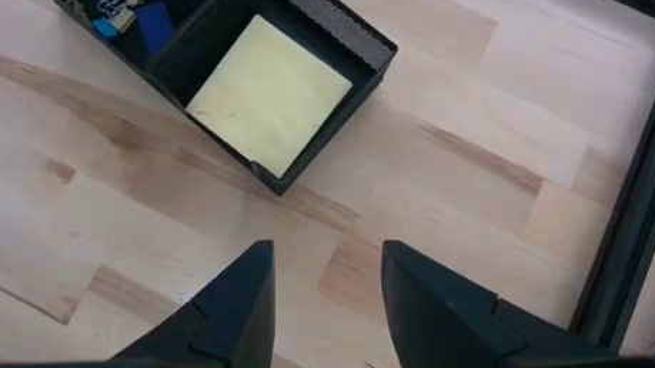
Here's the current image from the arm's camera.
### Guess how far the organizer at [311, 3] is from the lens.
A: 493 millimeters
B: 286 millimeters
B

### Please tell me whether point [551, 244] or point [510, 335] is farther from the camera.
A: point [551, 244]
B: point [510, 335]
A

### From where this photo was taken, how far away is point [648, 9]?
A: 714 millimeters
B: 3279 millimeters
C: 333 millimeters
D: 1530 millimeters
C

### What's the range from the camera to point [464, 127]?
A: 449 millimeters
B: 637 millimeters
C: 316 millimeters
C

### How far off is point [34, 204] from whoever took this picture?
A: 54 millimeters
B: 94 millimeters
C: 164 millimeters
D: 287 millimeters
D

